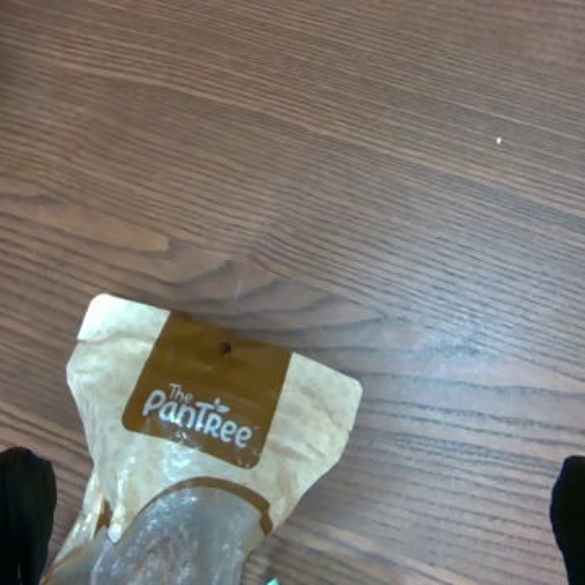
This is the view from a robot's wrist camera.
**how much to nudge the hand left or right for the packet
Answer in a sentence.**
It's 3.7 centimeters to the left.

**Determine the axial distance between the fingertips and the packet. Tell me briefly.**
Something like 13.0 centimeters.

